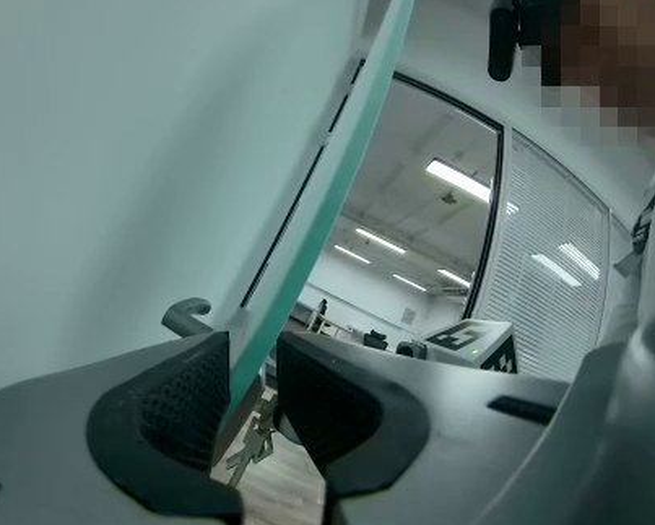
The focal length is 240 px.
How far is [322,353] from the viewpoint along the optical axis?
0.283 ft

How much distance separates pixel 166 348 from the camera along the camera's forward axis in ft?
0.241

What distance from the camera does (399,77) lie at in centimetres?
111.4

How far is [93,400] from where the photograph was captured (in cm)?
3.9

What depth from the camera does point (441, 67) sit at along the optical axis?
1.141m

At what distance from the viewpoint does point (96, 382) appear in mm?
45

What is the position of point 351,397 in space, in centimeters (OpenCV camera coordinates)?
(0.9, 3.9, 7.2)

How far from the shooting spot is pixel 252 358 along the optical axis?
0.340 ft

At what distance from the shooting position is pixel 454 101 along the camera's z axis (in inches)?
45.45

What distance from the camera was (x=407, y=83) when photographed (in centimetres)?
113.8
